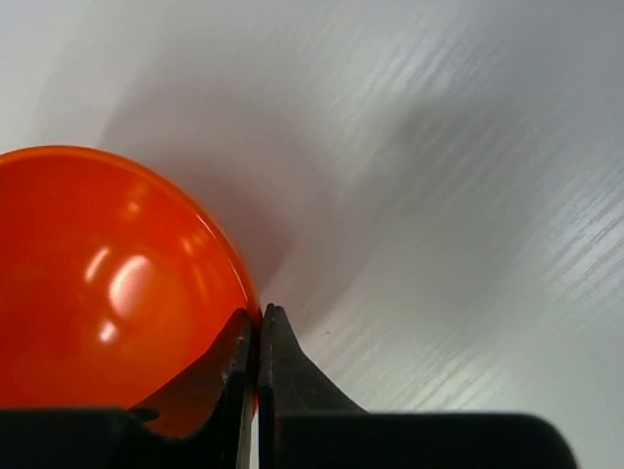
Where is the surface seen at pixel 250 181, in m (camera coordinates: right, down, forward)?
(-0.023, -0.020, 0.187)

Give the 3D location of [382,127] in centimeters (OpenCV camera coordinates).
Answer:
(2.4, -3.6, 17.5)

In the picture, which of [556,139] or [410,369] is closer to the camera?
[556,139]

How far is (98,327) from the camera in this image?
0.601ft

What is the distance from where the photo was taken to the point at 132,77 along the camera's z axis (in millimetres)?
187

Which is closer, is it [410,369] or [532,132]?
[532,132]

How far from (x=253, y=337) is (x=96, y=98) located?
12.6cm

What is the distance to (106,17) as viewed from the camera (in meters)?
0.184

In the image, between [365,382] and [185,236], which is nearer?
[185,236]

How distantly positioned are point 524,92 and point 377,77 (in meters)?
0.047

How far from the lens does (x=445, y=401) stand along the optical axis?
190mm

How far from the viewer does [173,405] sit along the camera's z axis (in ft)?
0.249

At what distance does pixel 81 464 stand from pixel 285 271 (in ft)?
0.528

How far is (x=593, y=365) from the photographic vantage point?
0.178 meters

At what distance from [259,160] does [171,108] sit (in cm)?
3.9

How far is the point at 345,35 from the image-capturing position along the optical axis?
0.563ft

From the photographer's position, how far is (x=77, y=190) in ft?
0.518

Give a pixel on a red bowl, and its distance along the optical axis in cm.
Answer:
(58, 288), 17.7 cm
